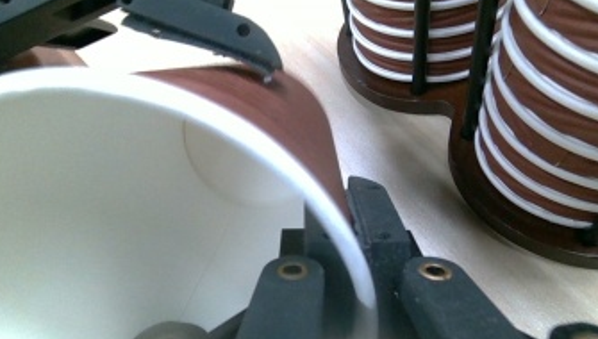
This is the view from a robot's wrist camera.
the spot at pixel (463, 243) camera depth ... 16.5 cm
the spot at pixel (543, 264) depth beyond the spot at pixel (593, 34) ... 6.0 cm
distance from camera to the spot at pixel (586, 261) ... 14.4 cm
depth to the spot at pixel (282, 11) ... 28.7 cm
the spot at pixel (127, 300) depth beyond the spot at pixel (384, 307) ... 5.7 cm
